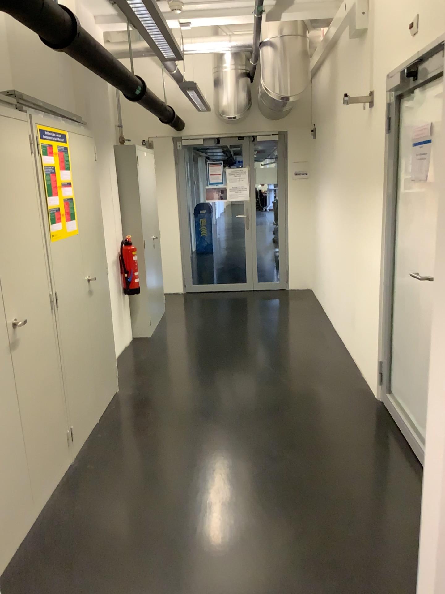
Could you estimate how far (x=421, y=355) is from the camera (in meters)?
2.69

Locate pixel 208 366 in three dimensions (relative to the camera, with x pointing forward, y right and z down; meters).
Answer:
(4.20, -0.11, 0.65)

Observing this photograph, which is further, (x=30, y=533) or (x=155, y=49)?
(x=155, y=49)

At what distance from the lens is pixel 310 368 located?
4.04 metres

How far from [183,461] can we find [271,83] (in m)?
3.60

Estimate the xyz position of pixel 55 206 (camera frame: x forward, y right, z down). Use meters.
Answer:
(2.70, -0.91, -0.46)

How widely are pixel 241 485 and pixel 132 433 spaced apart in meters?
0.88

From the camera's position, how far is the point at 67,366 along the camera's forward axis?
2791 mm

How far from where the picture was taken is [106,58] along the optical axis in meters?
2.79

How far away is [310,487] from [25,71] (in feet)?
10.0

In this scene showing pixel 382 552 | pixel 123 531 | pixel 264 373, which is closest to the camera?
pixel 382 552

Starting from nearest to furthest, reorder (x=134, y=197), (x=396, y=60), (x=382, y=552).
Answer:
(x=382, y=552) < (x=396, y=60) < (x=134, y=197)

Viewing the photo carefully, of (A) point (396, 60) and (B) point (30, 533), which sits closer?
(B) point (30, 533)

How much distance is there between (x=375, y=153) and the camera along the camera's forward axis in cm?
319

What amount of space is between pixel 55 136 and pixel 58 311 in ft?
3.14

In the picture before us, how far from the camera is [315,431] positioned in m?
3.05

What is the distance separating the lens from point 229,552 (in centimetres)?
209

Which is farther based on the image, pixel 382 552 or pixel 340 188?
pixel 340 188

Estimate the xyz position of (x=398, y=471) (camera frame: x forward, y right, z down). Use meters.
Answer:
(2.60, 0.93, 0.95)

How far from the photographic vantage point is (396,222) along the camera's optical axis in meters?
3.00

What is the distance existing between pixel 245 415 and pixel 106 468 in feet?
3.25

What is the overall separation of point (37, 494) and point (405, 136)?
266 cm

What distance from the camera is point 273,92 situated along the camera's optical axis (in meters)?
4.77
